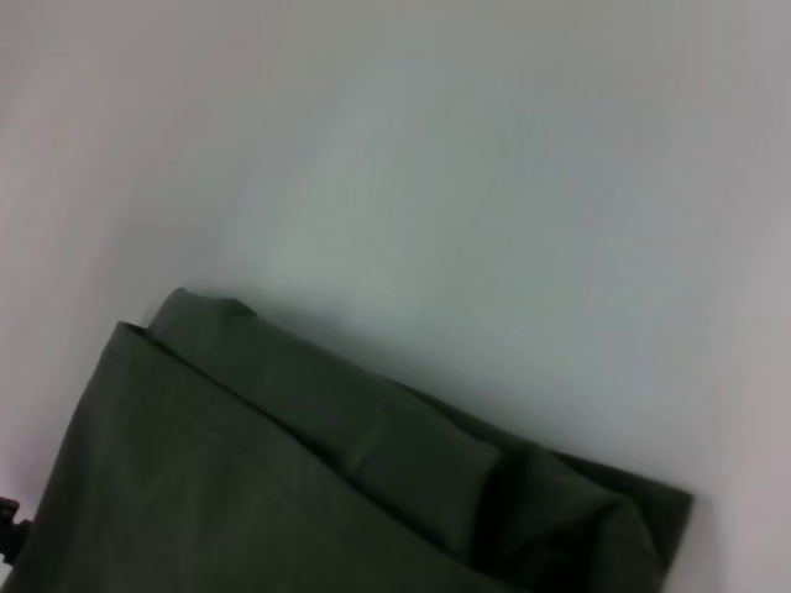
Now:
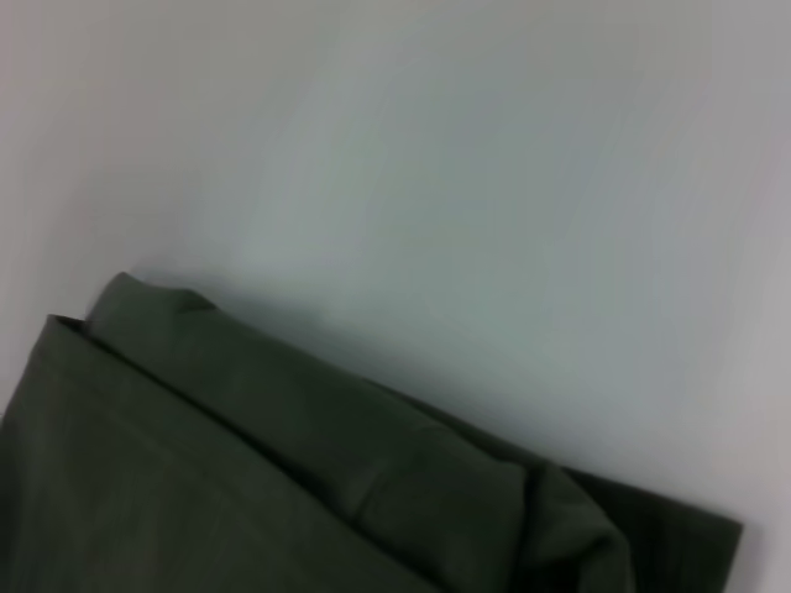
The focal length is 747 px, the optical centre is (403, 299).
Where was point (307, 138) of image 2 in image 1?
[333, 166]
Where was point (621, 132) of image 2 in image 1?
[603, 163]
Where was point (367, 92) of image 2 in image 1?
[386, 126]
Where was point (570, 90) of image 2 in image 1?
[560, 126]
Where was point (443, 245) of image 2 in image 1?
[449, 259]
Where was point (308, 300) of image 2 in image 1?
[332, 307]
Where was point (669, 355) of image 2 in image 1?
[638, 353]
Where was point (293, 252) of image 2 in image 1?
[320, 266]
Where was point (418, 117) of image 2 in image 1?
[430, 149]
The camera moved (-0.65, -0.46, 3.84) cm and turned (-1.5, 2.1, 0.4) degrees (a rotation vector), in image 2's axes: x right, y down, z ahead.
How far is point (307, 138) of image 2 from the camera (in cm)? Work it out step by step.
Same point in image 1: (333, 166)
Lens distortion: small
With the camera's turn undone = (333, 166) rotated by (1.5, -2.1, -0.4) degrees = (304, 146)
Disparity in y = 146 - 138 = 8 px, too small to triangulate
Depth ~ 30.1 cm
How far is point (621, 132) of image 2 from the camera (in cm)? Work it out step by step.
Same point in image 1: (603, 163)
Lens distortion: small
With the camera's turn undone = (603, 163) rotated by (1.5, -2.1, -0.4) degrees = (574, 143)
Disparity in x = 574 - 621 = -47 px
Pixels from centre = 574 - 403 = 171 px
Depth = (focal length * move right - pixels from centre * move ahead) / disparity = (747 * (-0.65) - 171 * 3.84) / (-47) = (-485.55 - 656.64) / (-47) = -1142.19 / (-47) = 24.3 cm
